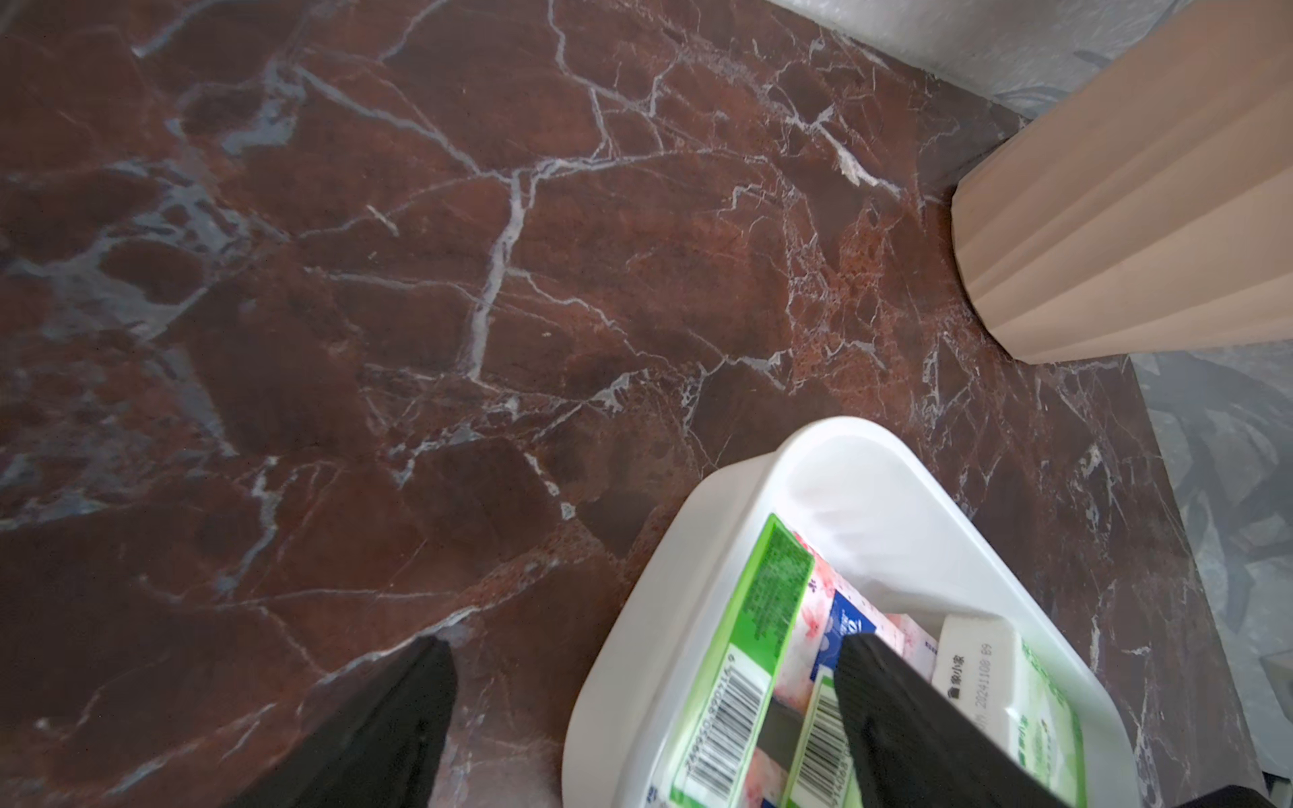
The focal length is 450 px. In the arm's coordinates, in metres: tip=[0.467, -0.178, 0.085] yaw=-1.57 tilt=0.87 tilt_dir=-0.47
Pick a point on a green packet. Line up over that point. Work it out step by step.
Green packet: at (698, 778)
Spot straight below the gripper: (546, 613)
Error right in the picture ≈ 0.023 m
Error up in the picture ≈ -0.030 m
Picture right, in the arm's axes = (cos(yaw), sin(yaw)) = (cos(-1.57), sin(-1.57)) = (0.001, -1.000)
Picture up, in the arm's axes = (-sin(yaw), cos(yaw)) = (1.000, 0.001)
Move = error right × picture right + error up × picture up = 0.023 × (0.001, -1.000) + (-0.030) × (1.000, 0.001) = (-0.030, -0.023) m
Target = tip + move = (0.467, -0.178) + (-0.030, -0.023) = (0.437, -0.201) m
Length of the move = √((-0.030)² + (-0.023)²) = 0.038 m
Lined up already (within 0.02 m)? 0.038 ≥ 0.02, so no
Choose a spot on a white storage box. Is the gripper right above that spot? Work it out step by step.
White storage box: at (846, 483)
Spot straight below the gripper: (546, 613)
Error right in the picture ≈ 0.104 m
Error up in the picture ≈ 0.042 m
Picture right, in the arm's axes = (cos(yaw), sin(yaw)) = (cos(-1.57), sin(-1.57)) = (0.001, -1.000)
Picture up, in the arm's axes = (-sin(yaw), cos(yaw)) = (1.000, 0.001)
Move = error right × picture right + error up × picture up = 0.104 × (0.001, -1.000) + 0.042 × (1.000, 0.001) = (0.042, -0.104) m
Target = tip + move = (0.467, -0.178) + (0.042, -0.104) = (0.509, -0.282) m
Length of the move = √(0.042² + (-0.104)²) = 0.112 m
Lined up (within 0.02 m)? 0.112 ≥ 0.02, so no
